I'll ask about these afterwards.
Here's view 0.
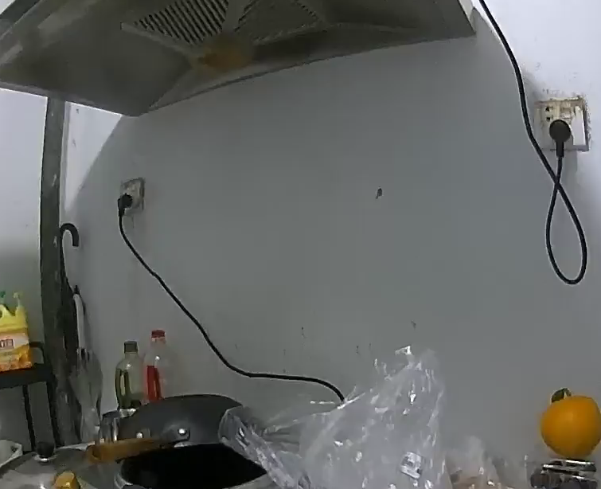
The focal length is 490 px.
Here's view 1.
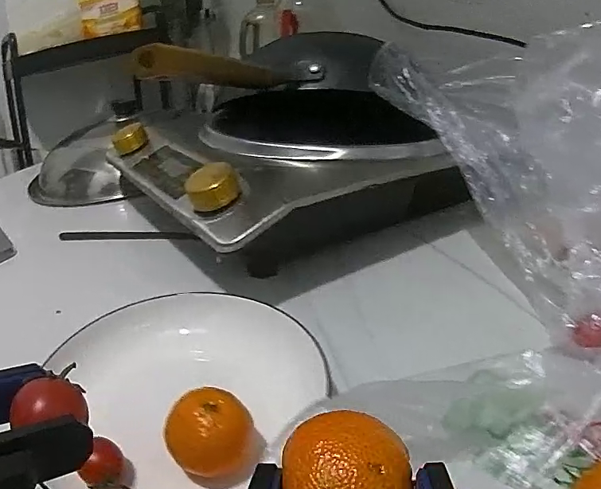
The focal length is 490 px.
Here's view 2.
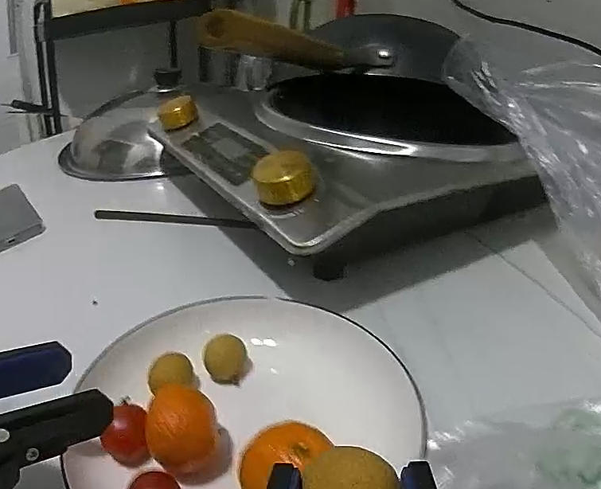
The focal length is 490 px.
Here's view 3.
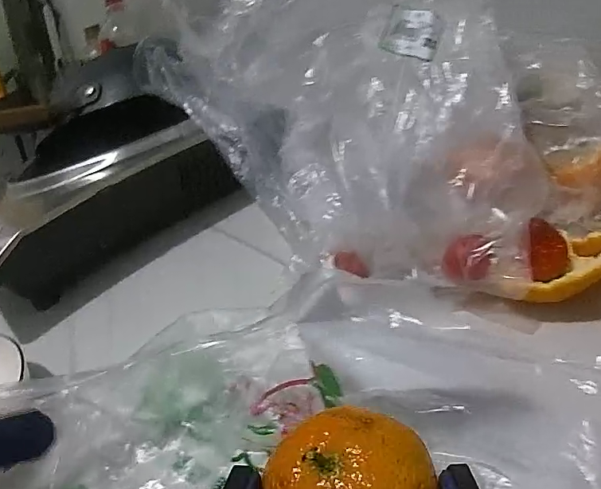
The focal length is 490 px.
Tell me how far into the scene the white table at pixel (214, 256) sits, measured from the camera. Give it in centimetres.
37.9 centimeters.

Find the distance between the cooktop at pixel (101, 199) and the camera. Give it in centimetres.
36.3 centimeters.

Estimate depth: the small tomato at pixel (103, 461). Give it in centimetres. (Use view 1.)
20.6 centimeters.

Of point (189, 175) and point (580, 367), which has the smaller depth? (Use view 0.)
Point (580, 367).

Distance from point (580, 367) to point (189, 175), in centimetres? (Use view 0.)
91.2 centimeters.

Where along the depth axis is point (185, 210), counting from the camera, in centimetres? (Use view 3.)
45.7 centimeters.

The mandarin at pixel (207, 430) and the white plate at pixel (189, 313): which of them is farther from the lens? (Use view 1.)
The white plate.

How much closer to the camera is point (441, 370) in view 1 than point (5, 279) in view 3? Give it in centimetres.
6.4 centimeters.

